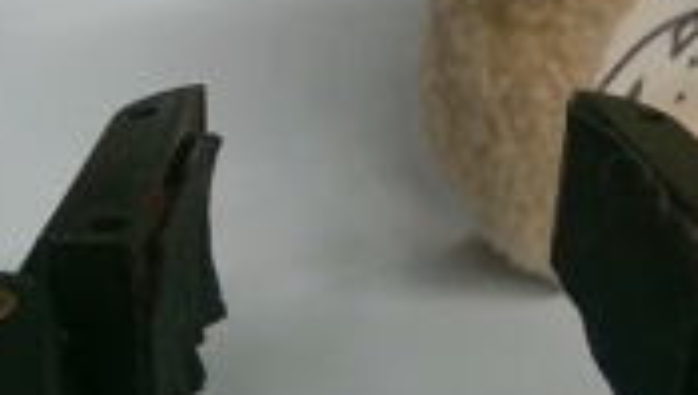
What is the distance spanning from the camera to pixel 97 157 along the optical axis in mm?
88

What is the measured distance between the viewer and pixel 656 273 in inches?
3.32

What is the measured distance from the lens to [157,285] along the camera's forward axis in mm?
79

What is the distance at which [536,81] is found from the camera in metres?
0.14

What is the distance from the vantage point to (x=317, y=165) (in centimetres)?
20.3

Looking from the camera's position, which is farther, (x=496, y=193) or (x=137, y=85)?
(x=137, y=85)

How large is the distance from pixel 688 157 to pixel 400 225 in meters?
0.11

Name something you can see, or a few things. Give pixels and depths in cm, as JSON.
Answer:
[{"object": "plush", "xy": [500, 29], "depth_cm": 13.4}]

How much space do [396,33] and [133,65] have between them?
0.07 meters

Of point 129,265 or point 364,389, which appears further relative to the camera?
point 364,389

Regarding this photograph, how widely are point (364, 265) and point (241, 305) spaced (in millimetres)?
29

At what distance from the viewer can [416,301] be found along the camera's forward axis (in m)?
0.19

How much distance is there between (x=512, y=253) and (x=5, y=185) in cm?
10.7

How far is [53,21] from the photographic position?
211 mm

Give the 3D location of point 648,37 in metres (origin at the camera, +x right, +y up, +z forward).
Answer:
(0.059, 0.032, 0.172)

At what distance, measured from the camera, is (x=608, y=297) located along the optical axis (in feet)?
0.31

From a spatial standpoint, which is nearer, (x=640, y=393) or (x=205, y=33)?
(x=640, y=393)

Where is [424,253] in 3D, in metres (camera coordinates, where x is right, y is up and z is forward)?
(0.017, -0.012, 0.195)
